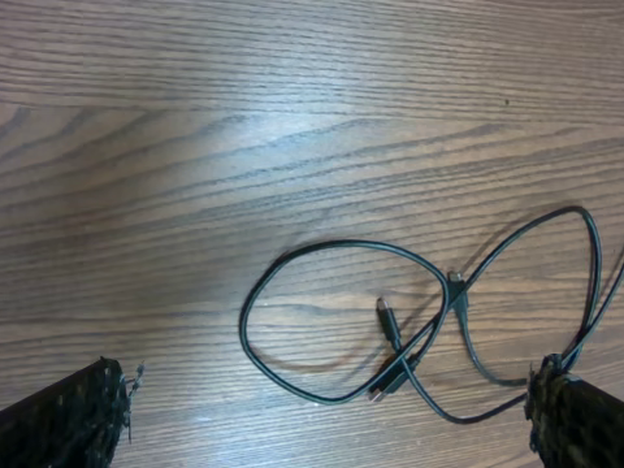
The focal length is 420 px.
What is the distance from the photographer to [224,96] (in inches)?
10.10

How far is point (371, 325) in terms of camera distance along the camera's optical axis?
30.5cm

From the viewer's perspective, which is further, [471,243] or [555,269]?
[555,269]

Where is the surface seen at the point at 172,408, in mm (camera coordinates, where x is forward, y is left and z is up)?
(283, 92, -116)

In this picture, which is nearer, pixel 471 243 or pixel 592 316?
pixel 471 243

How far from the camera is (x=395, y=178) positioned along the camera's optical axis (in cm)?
29.0

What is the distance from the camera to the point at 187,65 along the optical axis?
0.818 ft

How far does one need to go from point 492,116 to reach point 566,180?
8.6cm

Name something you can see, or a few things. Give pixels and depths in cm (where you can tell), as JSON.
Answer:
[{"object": "brown wood-grain table", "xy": [177, 155], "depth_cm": 25.6}, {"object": "thin black cables", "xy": [453, 282]}]

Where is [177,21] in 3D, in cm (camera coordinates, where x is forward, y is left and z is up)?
(24.4, 7.6, 12.1)

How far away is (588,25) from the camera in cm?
30.3

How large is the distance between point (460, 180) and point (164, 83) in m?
0.206

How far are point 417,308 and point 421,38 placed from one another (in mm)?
189

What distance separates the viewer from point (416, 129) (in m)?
0.287

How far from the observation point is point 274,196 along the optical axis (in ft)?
0.897

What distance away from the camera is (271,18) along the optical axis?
25.5cm

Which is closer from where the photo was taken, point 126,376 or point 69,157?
point 69,157

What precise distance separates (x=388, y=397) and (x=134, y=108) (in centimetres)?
26.4
